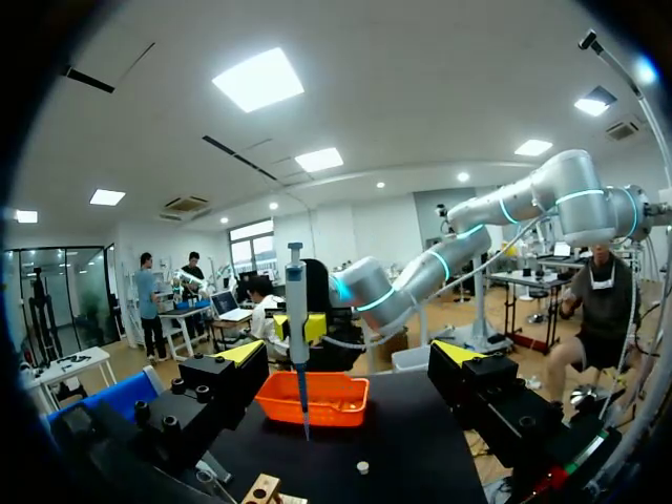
Between pixel (267, 82) and the pipette at (297, 315), the one that lies farther from the camera is pixel (267, 82).
The range from the camera to pixel (414, 334) is 9.3 feet.
From the viewpoint of this photo, pixel (163, 252) is 12.0 feet away.
